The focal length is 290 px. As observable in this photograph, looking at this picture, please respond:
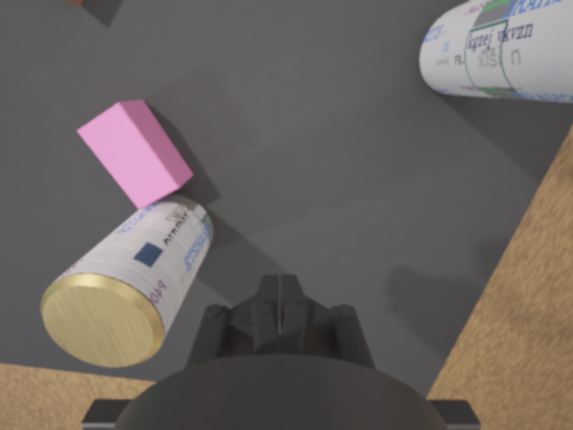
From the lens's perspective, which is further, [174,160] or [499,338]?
[499,338]

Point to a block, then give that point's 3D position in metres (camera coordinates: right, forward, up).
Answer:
(136, 152), at (-0.105, 0.197, 0.044)

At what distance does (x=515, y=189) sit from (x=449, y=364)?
4.860 feet

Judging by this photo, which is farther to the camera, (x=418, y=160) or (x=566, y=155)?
(x=566, y=155)

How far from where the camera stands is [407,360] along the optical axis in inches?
12.94

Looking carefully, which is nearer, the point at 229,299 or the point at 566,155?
the point at 229,299

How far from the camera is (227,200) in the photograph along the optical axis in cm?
25.0

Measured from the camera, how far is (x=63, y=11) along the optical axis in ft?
0.632

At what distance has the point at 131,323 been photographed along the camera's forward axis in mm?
147

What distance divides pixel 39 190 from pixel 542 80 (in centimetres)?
34.4

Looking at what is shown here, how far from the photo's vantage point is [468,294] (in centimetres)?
29.0

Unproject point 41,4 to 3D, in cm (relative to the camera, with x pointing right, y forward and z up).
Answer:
(-16.8, 19.1, 14.4)

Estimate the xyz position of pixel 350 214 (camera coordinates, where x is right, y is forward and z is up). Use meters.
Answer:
(0.055, 0.255, 0.000)

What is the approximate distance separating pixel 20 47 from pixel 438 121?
31.2cm

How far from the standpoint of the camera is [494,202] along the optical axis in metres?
0.249

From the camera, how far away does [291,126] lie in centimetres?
22.4

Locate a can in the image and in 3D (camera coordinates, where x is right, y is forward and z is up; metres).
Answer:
(129,284), at (-0.080, 0.143, -0.035)

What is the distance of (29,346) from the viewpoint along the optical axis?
328 millimetres

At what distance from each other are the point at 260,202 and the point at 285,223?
30 mm
